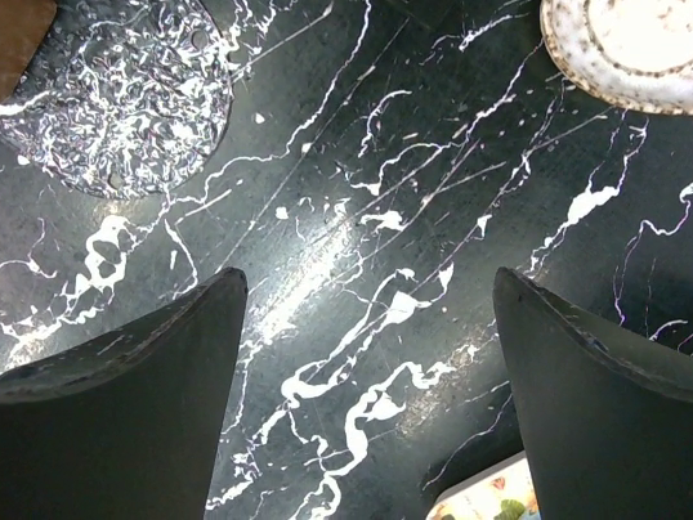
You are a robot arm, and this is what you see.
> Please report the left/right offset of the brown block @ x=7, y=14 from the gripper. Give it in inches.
left 6.1 in
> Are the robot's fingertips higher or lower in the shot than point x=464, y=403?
higher
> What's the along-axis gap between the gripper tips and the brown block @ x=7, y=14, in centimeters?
12.1 cm
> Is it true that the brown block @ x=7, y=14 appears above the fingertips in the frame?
yes
